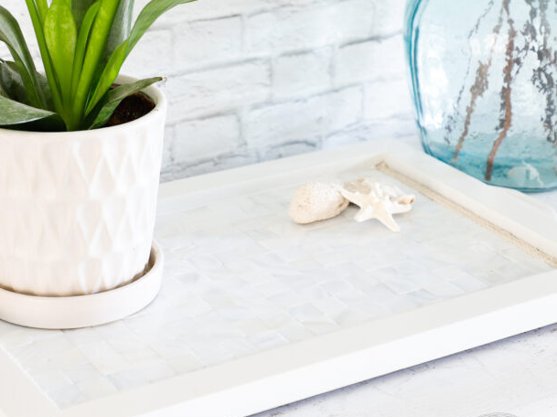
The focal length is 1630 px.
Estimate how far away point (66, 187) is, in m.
1.095
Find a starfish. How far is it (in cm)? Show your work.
Pixel: (378, 201)
Edges: (343, 188), (406, 212)
Apparent size = sqrt((406 - 343)^2 + (212 - 188)^2) = 67 px
True size: about 5.4 cm
Distance from the camera = focal length * true size / apparent size = 1630 * 5.4 / 67 = 131.4 cm
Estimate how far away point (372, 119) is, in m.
1.588
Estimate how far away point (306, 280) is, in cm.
120.0
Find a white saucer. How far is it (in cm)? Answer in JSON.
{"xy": [69, 304], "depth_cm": 112.0}
